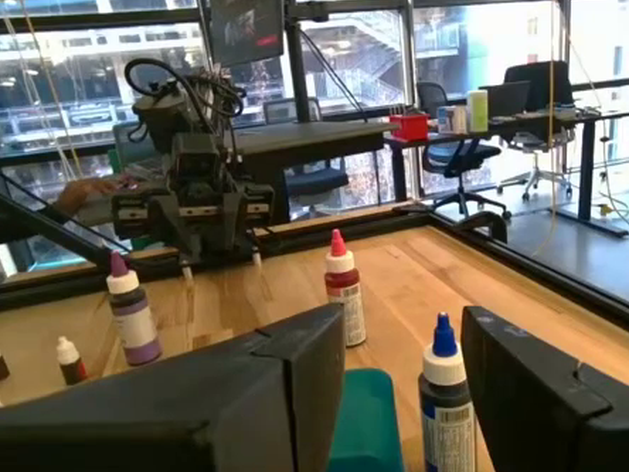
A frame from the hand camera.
(1) If the wrist rolled 180 degrees so the camera is upside down, would the pink-topped bottle at 343,274 show up to the right or left of the blue-topped bottle at 446,407?
Solution: right
(2) In a horizontally flipped copy of this photo, is the pink-topped bottle at 343,274 to the left or right of the blue-topped bottle at 446,407?
Solution: right
